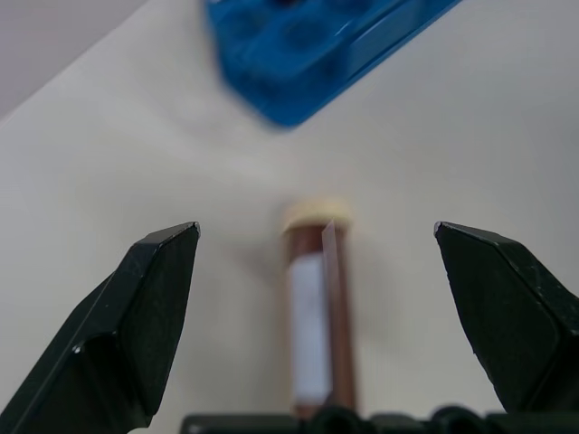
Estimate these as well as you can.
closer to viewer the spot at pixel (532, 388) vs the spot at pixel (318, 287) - the spot at pixel (532, 388)
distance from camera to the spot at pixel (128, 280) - 2.6 in
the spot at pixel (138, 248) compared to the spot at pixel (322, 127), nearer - the spot at pixel (138, 248)
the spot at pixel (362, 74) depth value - 9.0 in
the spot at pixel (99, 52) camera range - 10.1 in
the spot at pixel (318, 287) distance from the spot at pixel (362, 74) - 5.9 in
